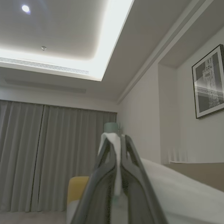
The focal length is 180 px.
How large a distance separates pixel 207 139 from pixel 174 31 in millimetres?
1208

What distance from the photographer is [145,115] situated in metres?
2.474

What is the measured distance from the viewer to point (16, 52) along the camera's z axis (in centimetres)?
291.9

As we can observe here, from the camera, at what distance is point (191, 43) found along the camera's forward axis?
1.916m

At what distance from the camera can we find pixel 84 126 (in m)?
3.746

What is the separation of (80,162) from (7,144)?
4.535ft

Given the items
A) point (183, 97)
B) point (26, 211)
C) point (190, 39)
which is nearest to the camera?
point (190, 39)

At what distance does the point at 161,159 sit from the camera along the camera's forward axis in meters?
1.913

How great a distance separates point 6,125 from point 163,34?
3101 millimetres

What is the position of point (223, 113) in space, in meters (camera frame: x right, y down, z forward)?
(0.974, 0.010, 1.509)

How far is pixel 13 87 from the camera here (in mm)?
3559

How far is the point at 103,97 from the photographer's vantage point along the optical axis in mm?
3877

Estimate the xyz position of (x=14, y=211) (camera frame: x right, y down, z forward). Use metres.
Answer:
(-1.700, 1.715, 2.938)

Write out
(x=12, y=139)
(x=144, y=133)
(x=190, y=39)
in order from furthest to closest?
1. (x=12, y=139)
2. (x=144, y=133)
3. (x=190, y=39)

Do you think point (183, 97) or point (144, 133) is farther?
point (144, 133)

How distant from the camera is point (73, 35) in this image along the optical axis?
2.510m

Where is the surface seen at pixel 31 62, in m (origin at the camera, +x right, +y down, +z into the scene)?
(-1.333, -0.826, 3.041)

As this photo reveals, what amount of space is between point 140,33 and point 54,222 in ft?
9.211

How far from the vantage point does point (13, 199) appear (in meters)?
2.996

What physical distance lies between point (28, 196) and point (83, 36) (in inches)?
111.43

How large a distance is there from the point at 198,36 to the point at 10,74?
2.997 metres

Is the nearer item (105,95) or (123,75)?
(123,75)
